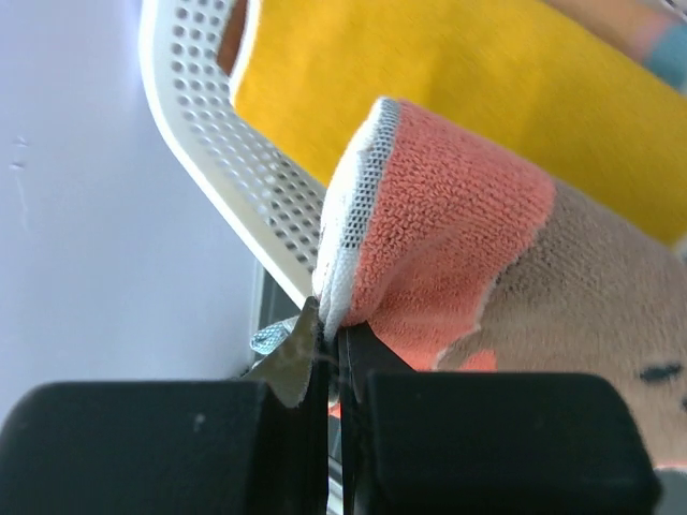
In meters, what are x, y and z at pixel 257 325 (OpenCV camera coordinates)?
(-0.091, 0.069, 0.440)

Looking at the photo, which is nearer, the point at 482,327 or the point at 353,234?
the point at 353,234

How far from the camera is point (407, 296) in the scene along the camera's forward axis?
12.8 cm

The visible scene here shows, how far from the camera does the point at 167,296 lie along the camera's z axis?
409mm

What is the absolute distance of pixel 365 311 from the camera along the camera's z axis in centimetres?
11.5

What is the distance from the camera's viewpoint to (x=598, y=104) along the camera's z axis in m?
0.166

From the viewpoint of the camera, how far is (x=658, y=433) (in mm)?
147

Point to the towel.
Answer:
(451,215)

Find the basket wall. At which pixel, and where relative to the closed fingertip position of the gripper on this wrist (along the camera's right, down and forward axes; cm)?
(215, 140), offset (-9.2, -10.6, 16.0)

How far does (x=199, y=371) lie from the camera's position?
491 millimetres

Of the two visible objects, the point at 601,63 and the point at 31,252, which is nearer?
the point at 601,63

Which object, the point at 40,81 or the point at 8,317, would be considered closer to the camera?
the point at 40,81

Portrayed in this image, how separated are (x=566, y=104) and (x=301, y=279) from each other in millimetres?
171

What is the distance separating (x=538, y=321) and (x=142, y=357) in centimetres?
39.3

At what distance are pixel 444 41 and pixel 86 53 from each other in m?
0.232

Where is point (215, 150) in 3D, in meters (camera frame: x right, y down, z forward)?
(-0.094, -0.079, 0.306)

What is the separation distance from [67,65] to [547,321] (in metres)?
0.313

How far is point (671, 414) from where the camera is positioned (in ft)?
0.470

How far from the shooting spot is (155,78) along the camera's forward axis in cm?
29.3
